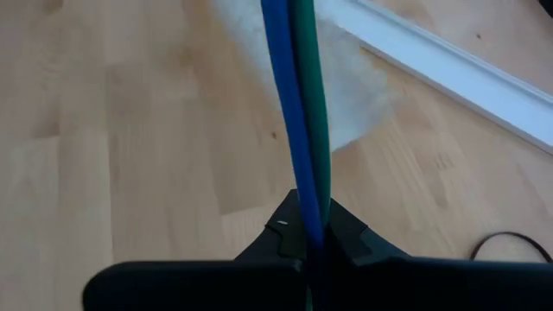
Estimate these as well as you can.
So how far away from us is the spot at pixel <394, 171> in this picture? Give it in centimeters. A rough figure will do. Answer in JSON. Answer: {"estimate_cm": 24}
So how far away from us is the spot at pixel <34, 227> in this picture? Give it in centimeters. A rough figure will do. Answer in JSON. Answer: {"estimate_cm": 22}
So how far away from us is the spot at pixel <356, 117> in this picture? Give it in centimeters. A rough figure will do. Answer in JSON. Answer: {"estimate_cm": 26}
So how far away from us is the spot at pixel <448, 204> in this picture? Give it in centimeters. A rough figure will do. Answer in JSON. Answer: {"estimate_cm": 23}
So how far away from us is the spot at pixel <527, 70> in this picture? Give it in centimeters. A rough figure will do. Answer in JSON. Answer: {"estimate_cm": 28}
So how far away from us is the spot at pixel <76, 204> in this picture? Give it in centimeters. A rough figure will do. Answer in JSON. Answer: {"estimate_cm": 23}
